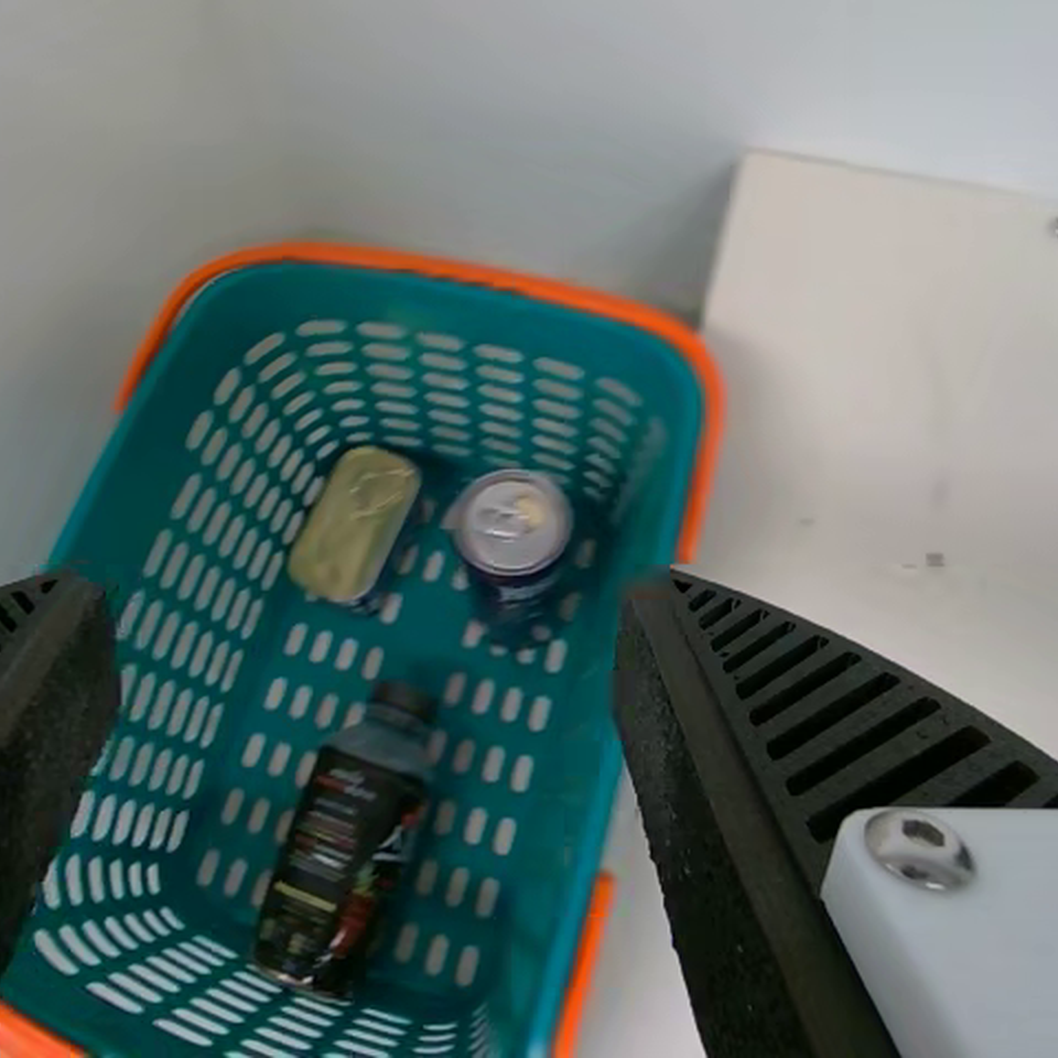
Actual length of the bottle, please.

0.160 metres

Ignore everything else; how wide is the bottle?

0.060 metres

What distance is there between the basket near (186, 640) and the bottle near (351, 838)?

0.140 metres

